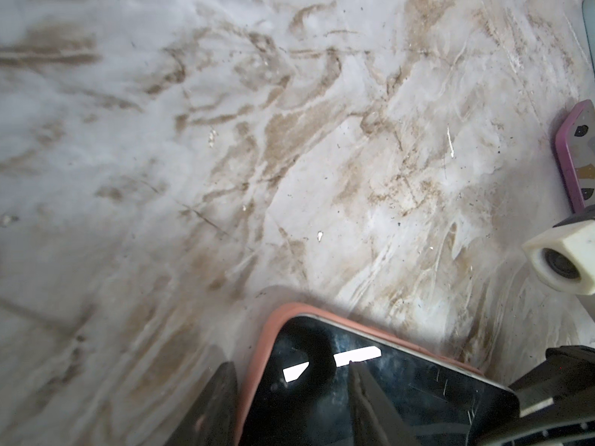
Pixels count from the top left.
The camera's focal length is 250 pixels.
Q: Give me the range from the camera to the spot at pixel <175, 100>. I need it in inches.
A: 3.7 inches.
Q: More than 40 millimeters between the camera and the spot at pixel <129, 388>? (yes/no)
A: Yes.
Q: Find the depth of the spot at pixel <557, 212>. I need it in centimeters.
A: 22.1 centimeters.
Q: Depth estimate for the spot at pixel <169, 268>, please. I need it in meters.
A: 0.089 meters.
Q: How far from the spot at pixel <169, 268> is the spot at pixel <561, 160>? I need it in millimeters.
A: 304 millimeters.
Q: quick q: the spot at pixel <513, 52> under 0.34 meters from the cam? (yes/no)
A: Yes.
